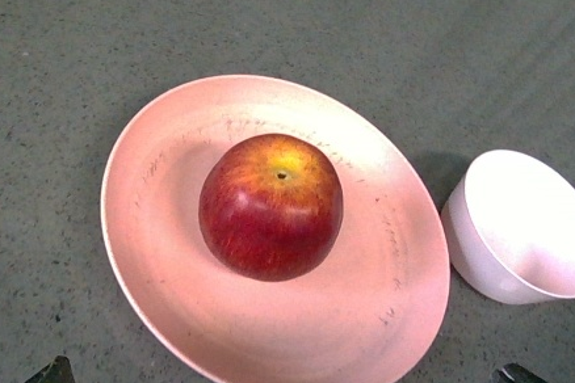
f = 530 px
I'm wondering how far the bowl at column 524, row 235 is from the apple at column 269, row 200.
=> approx. 0.255 metres
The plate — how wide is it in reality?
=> approx. 0.217 metres
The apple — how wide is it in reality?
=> approx. 0.076 metres
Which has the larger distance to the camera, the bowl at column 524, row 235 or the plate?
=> the bowl
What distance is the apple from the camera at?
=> approx. 0.264 metres
